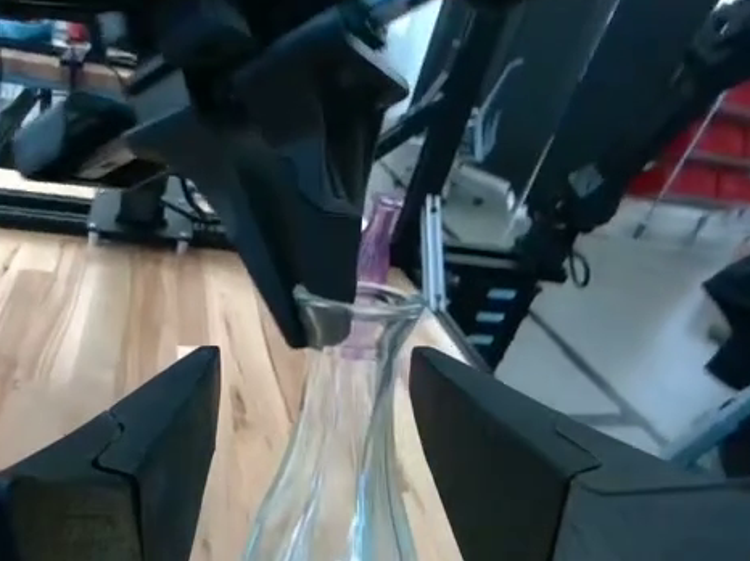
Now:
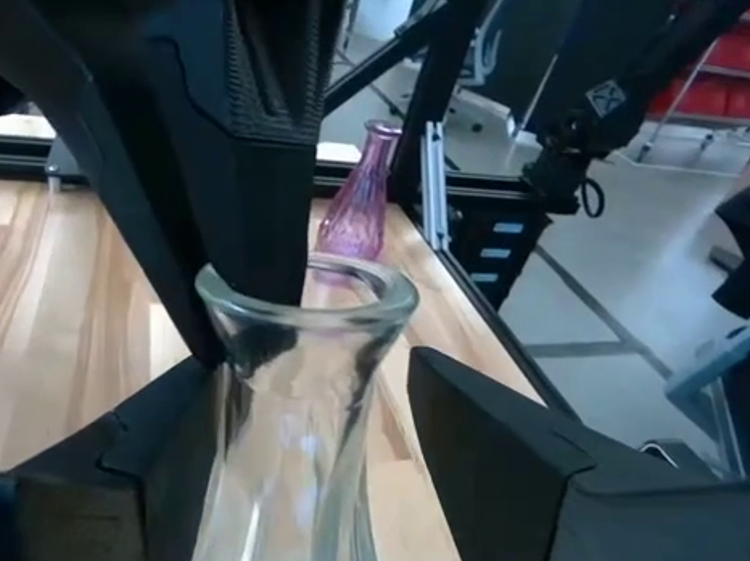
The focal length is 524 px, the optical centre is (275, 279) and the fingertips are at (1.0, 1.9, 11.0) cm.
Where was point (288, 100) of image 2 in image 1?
[347, 190]
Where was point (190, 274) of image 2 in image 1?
[289, 289]
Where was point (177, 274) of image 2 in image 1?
[281, 289]
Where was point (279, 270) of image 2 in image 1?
[343, 284]
